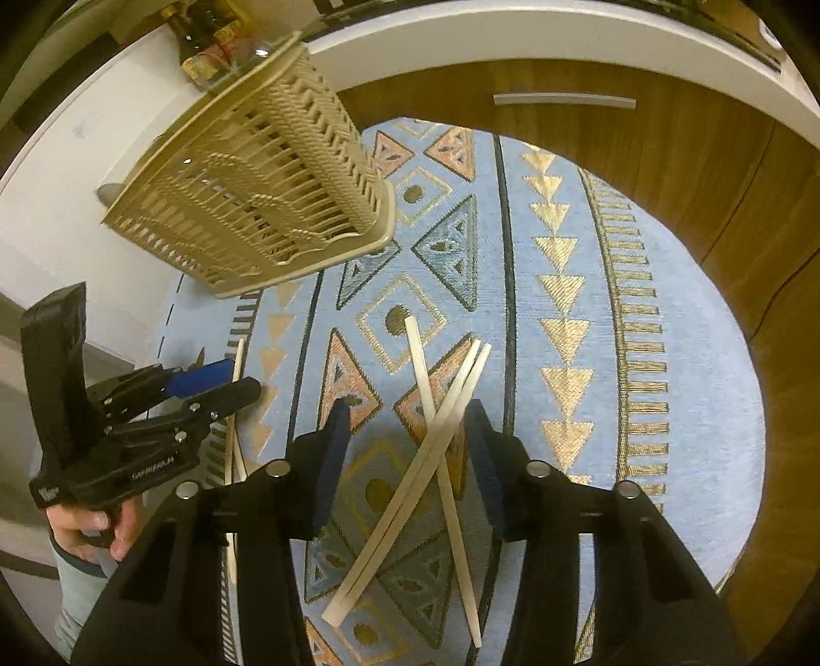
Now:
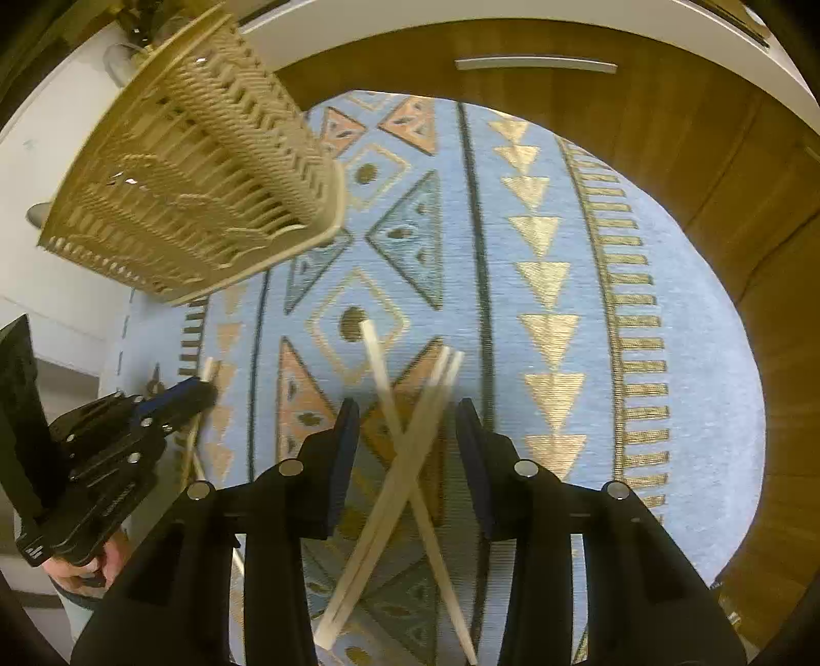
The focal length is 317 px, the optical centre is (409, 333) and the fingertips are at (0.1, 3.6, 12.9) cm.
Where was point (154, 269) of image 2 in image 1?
[213, 260]
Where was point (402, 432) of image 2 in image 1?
[434, 413]
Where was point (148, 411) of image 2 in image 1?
[194, 395]
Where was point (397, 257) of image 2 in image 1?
[438, 266]
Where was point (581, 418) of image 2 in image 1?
[589, 408]
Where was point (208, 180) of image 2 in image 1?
[281, 185]
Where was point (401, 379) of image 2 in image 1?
[436, 368]
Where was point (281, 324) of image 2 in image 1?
[332, 317]
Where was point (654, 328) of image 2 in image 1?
[656, 334]
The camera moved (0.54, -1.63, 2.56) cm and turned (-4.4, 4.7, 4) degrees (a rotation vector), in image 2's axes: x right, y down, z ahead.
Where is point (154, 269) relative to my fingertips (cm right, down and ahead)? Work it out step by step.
Match in image 1: (213, 260)
Lens distortion: too large to triangulate
Depth by eye ≈ 15.7 cm
Right of the camera ≈ -17.1 cm
Down from the camera ≈ -4.3 cm
Offset = (right, down, depth) − fingertips = (-17.1, -4.3, 15.7) − (0.1, 3.6, 12.9) = (-17.2, -7.9, 2.8) cm
Between the fingers? no
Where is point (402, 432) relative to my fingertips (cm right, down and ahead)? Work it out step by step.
Match in image 1: (434, 413)
Lens distortion: small
Without the rotation = (434, 413) rotated by (4.4, -4.7, -4) degrees = (412, 386)
Disparity in y = 386 − 432 = -46 px
Pixels from centre = 386 − 333 = 53 px
Depth = (focal length × move down − pixels from centre × move ahead) / disparity = (317 × (-1.63) − 53 × 2.56) / (-46) = (-516.71 − 135.68) / (-46) = -652.39 / (-46) = 14.2 cm
Right of the camera ≈ -0.3 cm
Down from the camera ≈ 4.6 cm
Offset = (right, down, depth) − fingertips = (-0.3, 4.6, 14.2) − (0.1, 3.6, 12.9) = (-0.4, 1.0, 1.3) cm
Between the fingers? maybe
